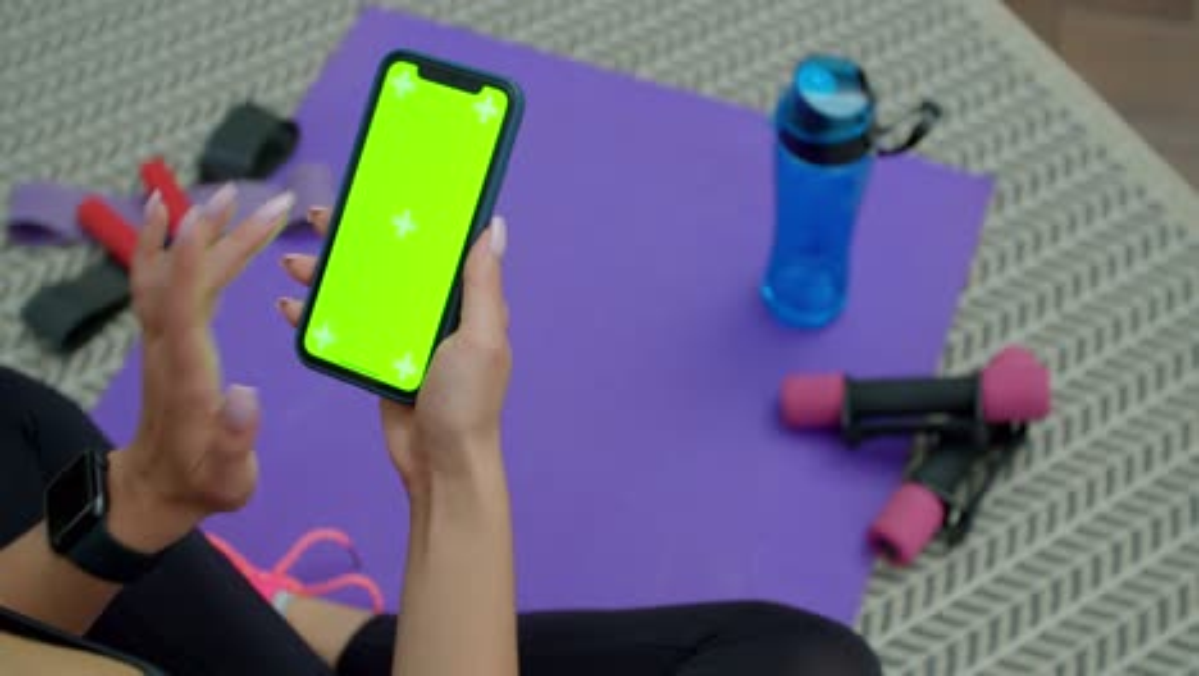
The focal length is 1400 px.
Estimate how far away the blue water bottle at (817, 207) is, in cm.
117.5
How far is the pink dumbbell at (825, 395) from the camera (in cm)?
115.5
